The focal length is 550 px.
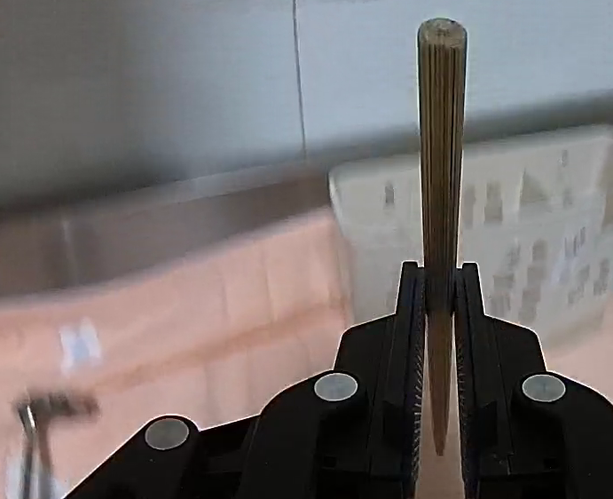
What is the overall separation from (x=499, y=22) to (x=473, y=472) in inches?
14.66

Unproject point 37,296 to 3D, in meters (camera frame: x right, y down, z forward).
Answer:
(-0.218, 0.046, 0.402)

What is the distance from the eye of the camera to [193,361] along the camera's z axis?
1.298 ft

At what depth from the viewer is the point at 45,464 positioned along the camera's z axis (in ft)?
1.09

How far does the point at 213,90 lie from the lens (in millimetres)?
358

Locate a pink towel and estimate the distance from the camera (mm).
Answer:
[188,330], 399 mm

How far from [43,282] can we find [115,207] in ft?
0.32

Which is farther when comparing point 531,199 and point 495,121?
point 495,121

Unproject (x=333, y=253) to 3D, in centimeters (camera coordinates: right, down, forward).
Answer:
(1.9, 0.3, 40.4)

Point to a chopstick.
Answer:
(440, 136)

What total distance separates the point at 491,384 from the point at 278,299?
12.85 inches

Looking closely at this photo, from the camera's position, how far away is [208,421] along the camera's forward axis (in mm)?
362

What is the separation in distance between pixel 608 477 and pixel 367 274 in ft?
0.79

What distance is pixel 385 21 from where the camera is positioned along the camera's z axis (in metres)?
0.35

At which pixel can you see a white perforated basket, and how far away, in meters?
[524,225], 0.280 meters

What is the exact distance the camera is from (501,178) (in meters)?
0.34

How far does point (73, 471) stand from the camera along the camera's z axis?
0.34 m

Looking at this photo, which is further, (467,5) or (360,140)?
(360,140)

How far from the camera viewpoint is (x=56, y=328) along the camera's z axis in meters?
0.41
